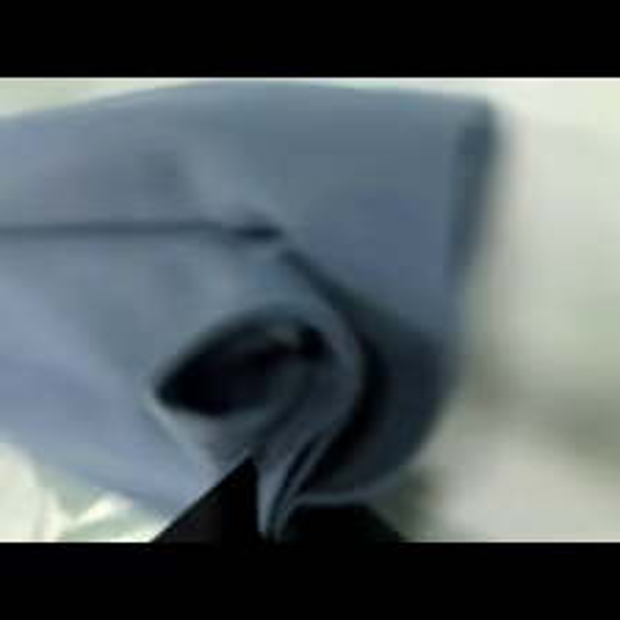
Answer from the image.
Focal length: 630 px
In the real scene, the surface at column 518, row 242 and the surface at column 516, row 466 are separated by 0.059 m, point to point.
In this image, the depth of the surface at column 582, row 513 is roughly 0.147 m.
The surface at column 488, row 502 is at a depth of 0.165 m.
